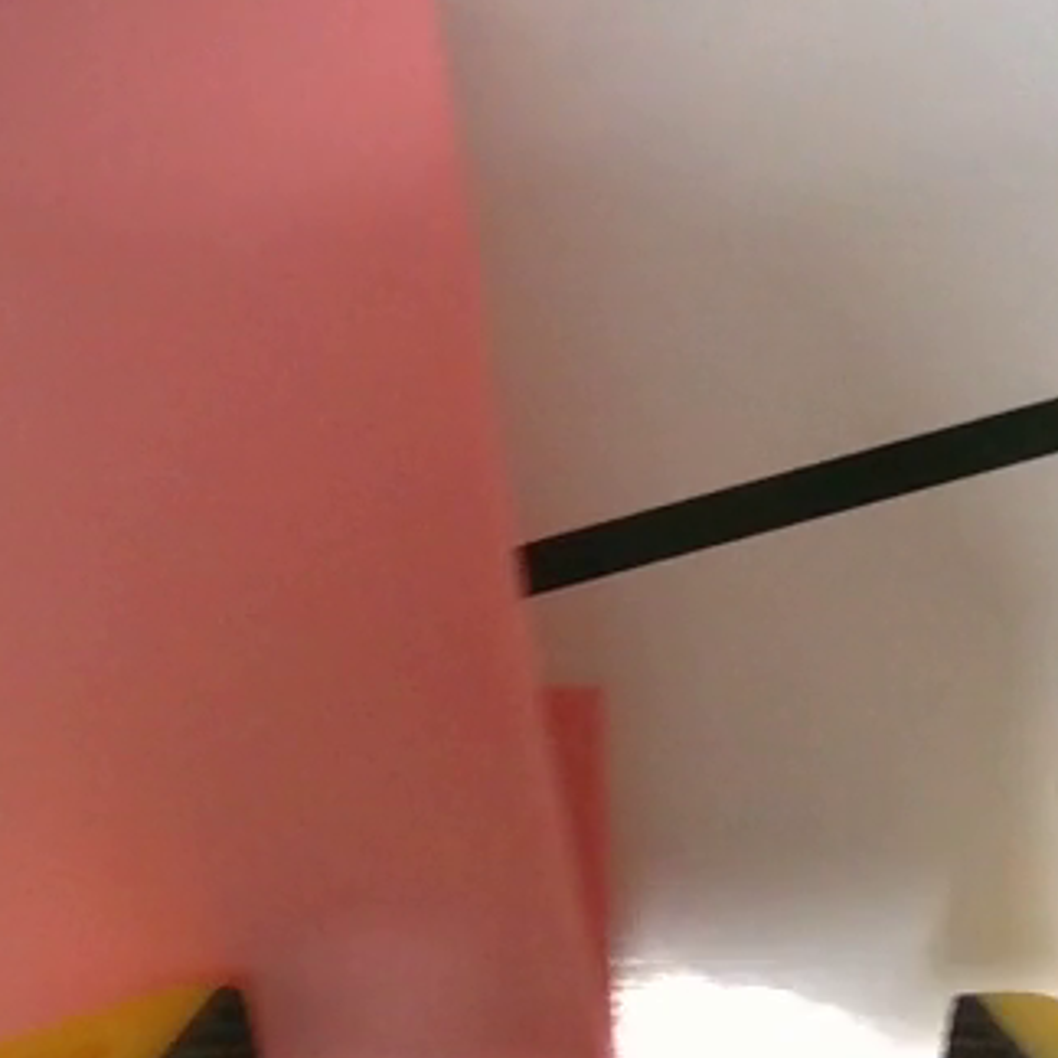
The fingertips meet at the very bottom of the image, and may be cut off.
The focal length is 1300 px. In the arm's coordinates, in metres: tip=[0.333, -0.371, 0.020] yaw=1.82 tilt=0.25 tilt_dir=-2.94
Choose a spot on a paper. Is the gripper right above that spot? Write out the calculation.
Paper: at (1, 442)
Where the gripper would land: (595, 964)
Error right in the picture ≈ -0.045 m
Error up in the picture ≈ 0.043 m
Picture right, in the arm's axes = (cos(yaw), sin(yaw)) = (cos(1.82), sin(1.82)) = (-0.247, 0.969)
Picture up, in the arm's axes = (-sin(yaw), cos(yaw)) = (-0.969, -0.247)
Move = error right · picture right + error up · picture up = -0.045 · (-0.247, 0.969) + 0.043 · (-0.969, -0.247) = (-0.031, -0.054) m
Target = tip + move = (0.333, -0.371) + (-0.031, -0.054) = (0.302, -0.425) m
Distance to move = √((-0.031)² + (-0.054)²) = 0.062 m
Lined up (within 0.02 m)? 0.062 ≥ 0.02, so no
